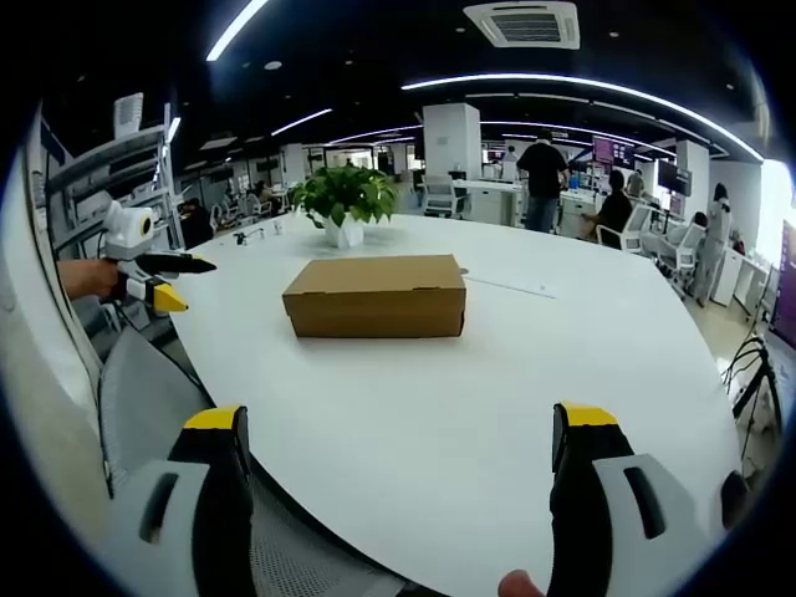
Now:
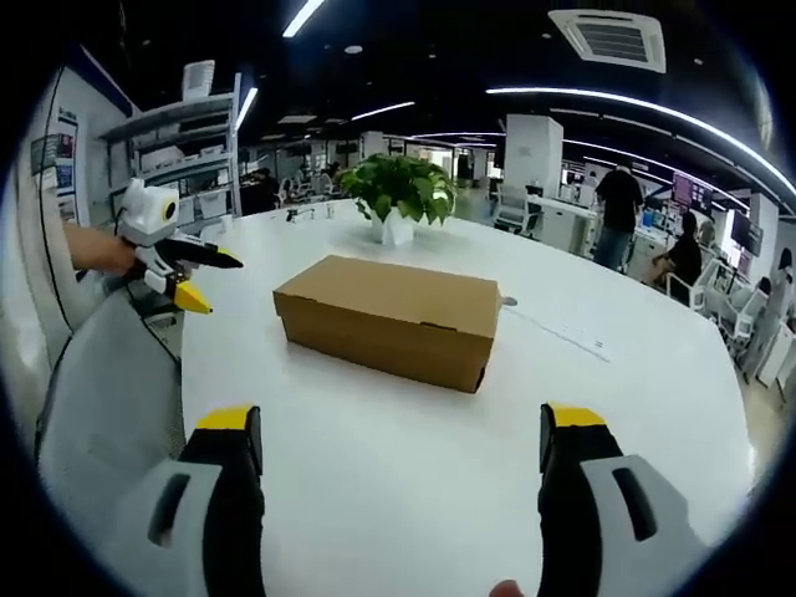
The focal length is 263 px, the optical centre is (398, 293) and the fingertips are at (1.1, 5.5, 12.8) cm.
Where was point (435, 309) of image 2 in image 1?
[416, 279]
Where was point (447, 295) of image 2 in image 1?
[421, 269]
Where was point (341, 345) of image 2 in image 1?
[343, 326]
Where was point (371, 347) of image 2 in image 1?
[373, 319]
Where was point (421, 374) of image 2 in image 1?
[415, 332]
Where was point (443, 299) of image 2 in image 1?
[419, 272]
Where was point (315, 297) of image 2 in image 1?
[322, 290]
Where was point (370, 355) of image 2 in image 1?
[367, 328]
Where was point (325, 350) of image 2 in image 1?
[328, 334]
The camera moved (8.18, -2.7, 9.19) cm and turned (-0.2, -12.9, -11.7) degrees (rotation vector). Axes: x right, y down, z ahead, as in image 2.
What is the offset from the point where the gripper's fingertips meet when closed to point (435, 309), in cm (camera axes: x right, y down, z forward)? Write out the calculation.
Same point in image 1: (416, 279)
Lens distortion: small
Corrected for the turn = (416, 279) rotated by (0.2, 12.9, 11.7) degrees = (480, 288)
Shift in x = 480 − 435 = 45 px
Pixels from centre = 480 − 398 = 82 px
Depth = (focal length × move right − pixels from centre × move ahead) ÷ shift = (263 × 8.18 − 82 × 9.19) ÷ 45 = (2151.34 − 753.58) ÷ 45 = 1397.76 ÷ 45 = 31.1 cm
Right of the camera = (x − centre x) × depth ÷ focal length = (435 − 398) × 31.1 ÷ 263 = 4.4 cm
Down from the camera = (y − centre y) × depth ÷ focal length = (309 − 293) × 31.1 ÷ 263 = 1.9 cm
Offset = (right, down, depth) − fingertips = (4.4, 1.9, 31.1) − (1.1, 5.5, 12.8) = (3.3, -3.6, 18.3) cm
Between the fingers? no
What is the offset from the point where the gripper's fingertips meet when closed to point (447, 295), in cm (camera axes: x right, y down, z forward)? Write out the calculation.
Same point in image 1: (421, 269)
Lens distortion: small
Corrected for the turn = (421, 269) rotated by (0.2, 12.9, 11.7) degrees = (487, 279)
Shift in x = 487 − 447 = 40 px
Pixels from centre = 487 − 398 = 89 px
Depth = (focal length × move right − pixels from centre × move ahead) ÷ shift = (263 × 8.18 − 89 × 9.19) ÷ 40 = (2151.34 − 817.91) ÷ 40 = 1333.43 ÷ 40 = 33.3 cm
Right of the camera = (x − centre x) × depth ÷ focal length = (447 − 398) × 33.3 ÷ 263 = 6.2 cm
Down from the camera = (y − centre y) × depth ÷ focal length = (295 − 293) × 33.3 ÷ 263 = 0.3 cm
Offset = (right, down, depth) − fingertips = (6.2, 0.3, 33.3) − (1.1, 5.5, 12.8) = (5.1, -5.2, 20.5) cm
Between the fingers? no
